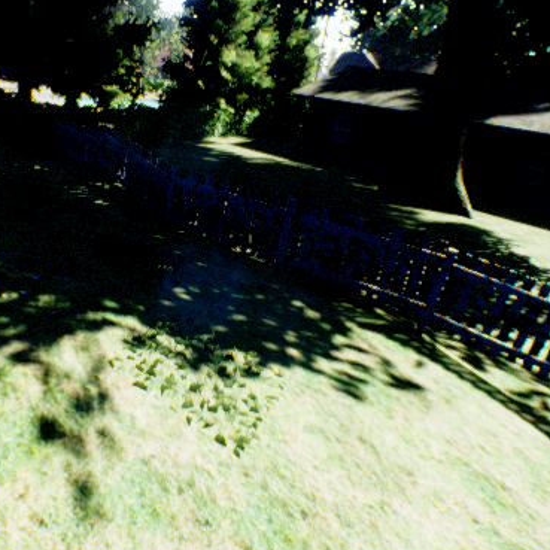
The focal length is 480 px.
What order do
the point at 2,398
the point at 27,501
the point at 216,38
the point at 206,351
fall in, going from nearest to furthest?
1. the point at 27,501
2. the point at 2,398
3. the point at 206,351
4. the point at 216,38

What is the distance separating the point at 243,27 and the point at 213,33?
2.10 meters

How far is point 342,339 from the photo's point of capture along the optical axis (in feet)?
21.8

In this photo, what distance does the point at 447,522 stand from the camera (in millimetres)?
4342

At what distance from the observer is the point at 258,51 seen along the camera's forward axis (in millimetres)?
33827

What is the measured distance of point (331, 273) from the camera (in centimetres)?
817

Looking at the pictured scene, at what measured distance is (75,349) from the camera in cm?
423

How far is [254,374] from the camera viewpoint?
16.6 ft

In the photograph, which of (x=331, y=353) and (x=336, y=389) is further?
(x=331, y=353)

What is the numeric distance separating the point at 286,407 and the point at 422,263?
3.76 m

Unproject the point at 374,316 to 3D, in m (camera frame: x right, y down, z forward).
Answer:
(1.44, 0.58, 7.77)

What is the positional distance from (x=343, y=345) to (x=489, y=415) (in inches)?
67.6

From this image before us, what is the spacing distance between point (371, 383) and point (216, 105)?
29002 millimetres

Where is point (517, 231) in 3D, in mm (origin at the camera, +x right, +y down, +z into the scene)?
(8912, -1792, 19676)

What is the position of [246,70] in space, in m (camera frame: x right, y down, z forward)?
(-1.90, -13.62, 30.41)

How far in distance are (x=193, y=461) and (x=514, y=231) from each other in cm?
1873

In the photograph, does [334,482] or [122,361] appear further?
[122,361]

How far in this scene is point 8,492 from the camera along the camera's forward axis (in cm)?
283

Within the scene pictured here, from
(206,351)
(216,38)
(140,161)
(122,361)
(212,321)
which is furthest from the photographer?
(216,38)

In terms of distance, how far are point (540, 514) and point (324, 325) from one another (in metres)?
2.87

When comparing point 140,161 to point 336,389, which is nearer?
point 336,389

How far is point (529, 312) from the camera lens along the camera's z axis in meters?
7.18

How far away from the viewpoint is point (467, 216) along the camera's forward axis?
20.4 metres
